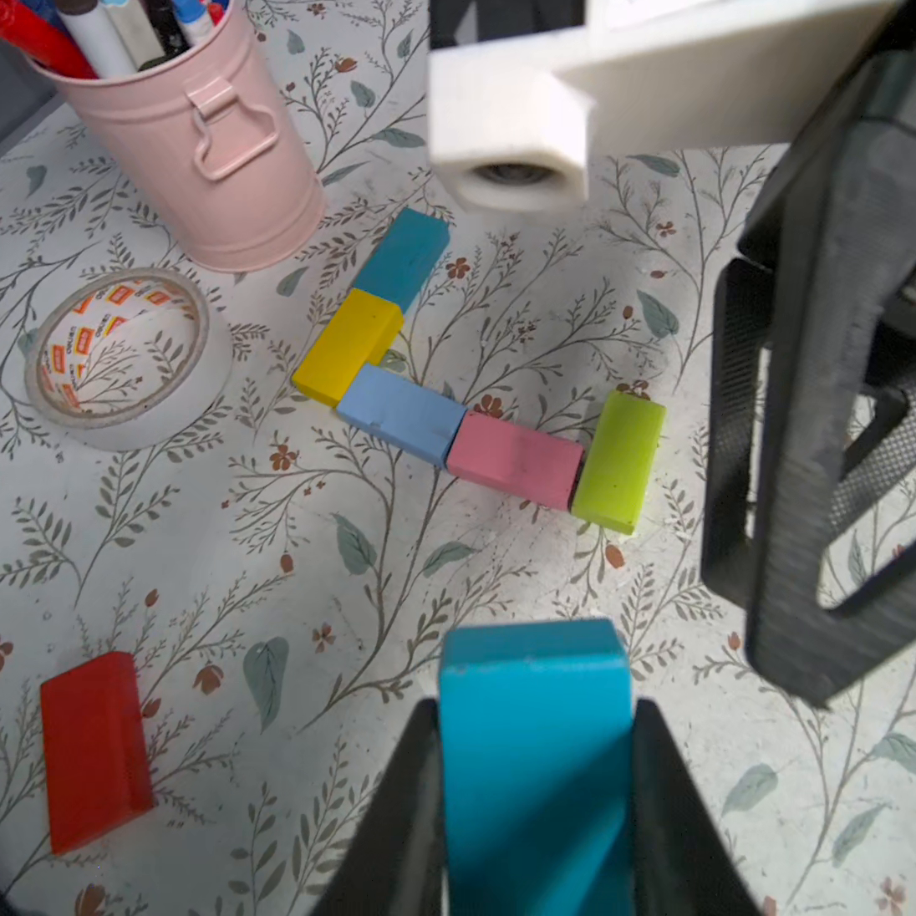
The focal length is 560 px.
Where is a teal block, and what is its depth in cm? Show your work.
Pixel: (394, 277)
Endpoints: (380, 297), (431, 217)
Size in pixels = sqrt((431 - 380)^2 + (297 - 217)^2) = 95 px
Real size: about 5.7 cm
Depth = focal length * real size / size in pixels = 560 * 5.7 / 95 = 33.6 cm
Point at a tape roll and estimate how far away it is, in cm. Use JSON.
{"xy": [132, 343], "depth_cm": 31.8}
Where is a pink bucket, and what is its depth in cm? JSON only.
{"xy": [194, 127], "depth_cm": 26.0}
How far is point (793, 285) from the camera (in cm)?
8.6
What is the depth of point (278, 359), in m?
0.311
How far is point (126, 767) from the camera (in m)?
0.217
